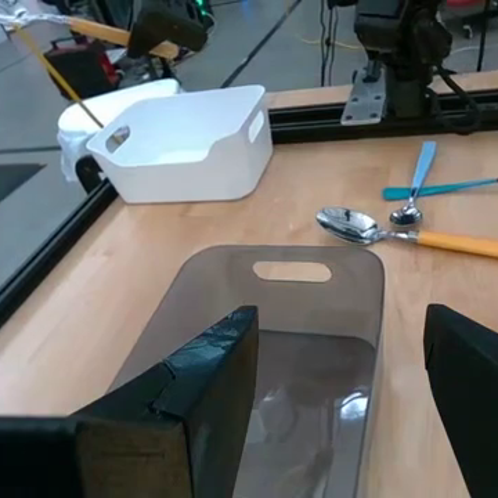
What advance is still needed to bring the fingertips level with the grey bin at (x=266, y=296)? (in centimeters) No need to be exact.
21 cm
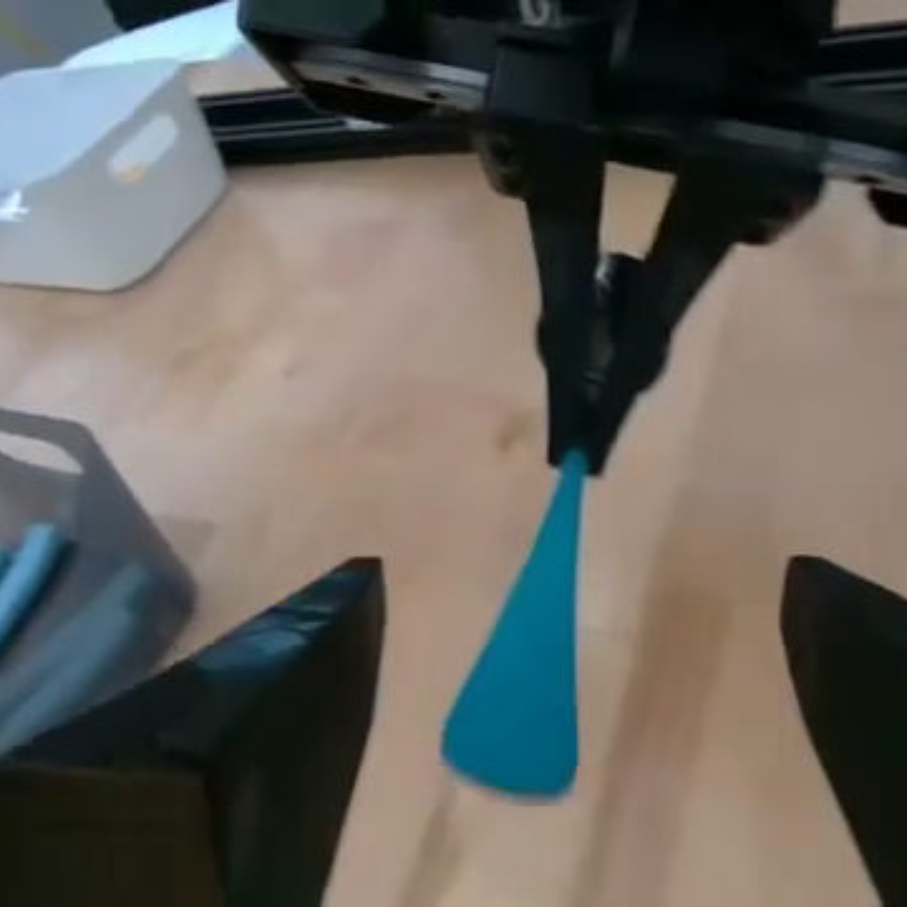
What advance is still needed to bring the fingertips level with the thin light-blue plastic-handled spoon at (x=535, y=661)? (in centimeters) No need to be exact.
1 cm
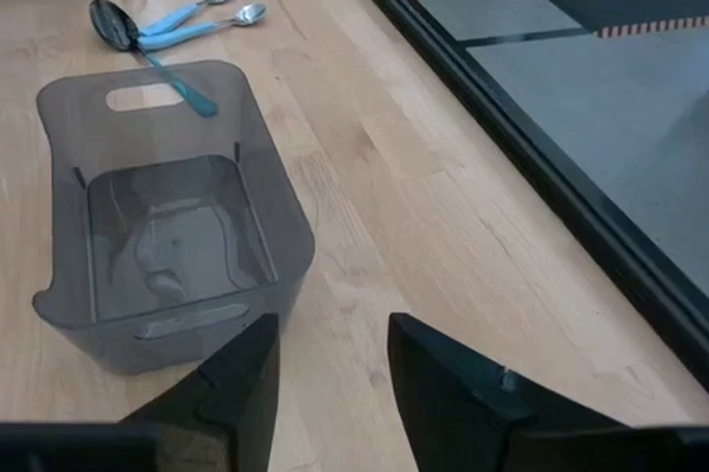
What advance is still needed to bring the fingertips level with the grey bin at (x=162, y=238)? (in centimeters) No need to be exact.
22 cm
